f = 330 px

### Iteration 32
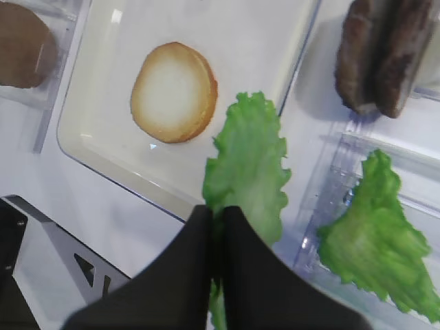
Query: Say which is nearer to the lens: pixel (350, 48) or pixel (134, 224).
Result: Pixel (350, 48)
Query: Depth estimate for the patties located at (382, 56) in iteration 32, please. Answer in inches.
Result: Around 7.2 inches

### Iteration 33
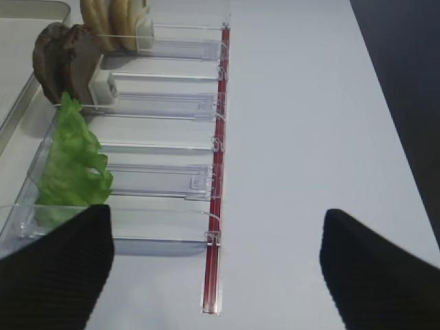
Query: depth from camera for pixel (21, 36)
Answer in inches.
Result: Around 18.7 inches
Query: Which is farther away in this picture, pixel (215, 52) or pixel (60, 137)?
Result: Pixel (215, 52)
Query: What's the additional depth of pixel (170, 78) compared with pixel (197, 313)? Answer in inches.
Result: Around 6.6 inches
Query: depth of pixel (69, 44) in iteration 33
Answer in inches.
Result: Around 12.8 inches
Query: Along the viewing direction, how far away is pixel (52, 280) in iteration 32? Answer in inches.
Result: Around 19.1 inches
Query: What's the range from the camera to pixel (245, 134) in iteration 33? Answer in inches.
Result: Around 15.1 inches
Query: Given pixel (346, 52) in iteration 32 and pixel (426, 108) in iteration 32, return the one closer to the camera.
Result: Pixel (346, 52) in iteration 32
